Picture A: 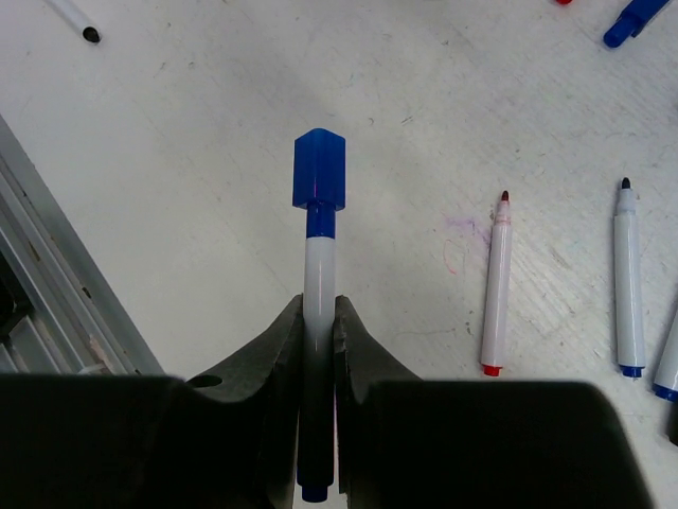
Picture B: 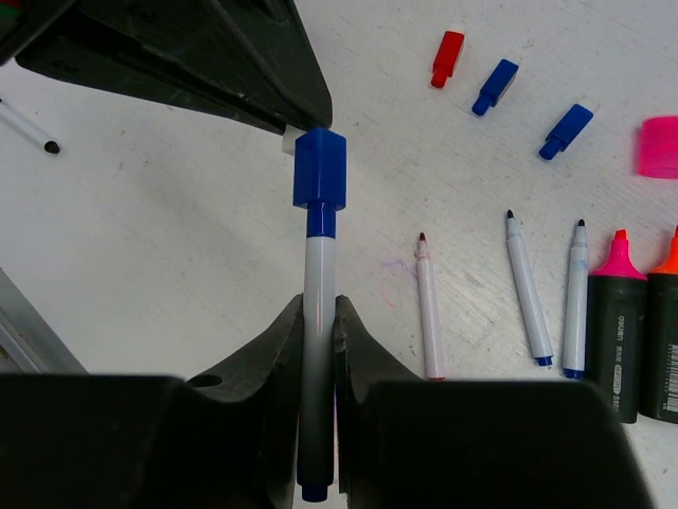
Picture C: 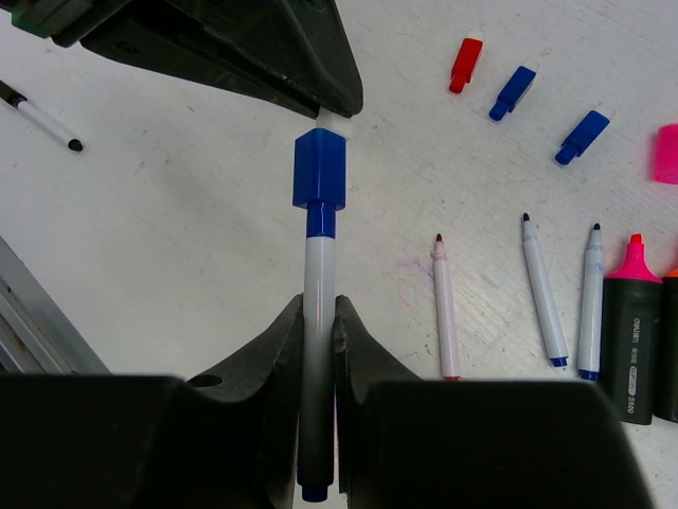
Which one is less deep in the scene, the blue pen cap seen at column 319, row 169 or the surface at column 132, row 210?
The blue pen cap seen at column 319, row 169.
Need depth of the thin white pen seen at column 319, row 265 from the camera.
119 mm.
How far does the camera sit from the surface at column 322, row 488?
105 mm.
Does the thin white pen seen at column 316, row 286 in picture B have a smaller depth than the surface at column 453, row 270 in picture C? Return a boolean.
True
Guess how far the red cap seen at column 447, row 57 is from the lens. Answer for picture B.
257 mm.
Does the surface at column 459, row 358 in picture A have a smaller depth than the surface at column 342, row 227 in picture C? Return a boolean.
True
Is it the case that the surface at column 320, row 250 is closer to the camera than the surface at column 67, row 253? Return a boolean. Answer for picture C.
True
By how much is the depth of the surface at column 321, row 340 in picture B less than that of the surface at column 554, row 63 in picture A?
87 mm.
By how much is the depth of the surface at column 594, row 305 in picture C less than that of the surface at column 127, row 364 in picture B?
52 mm.
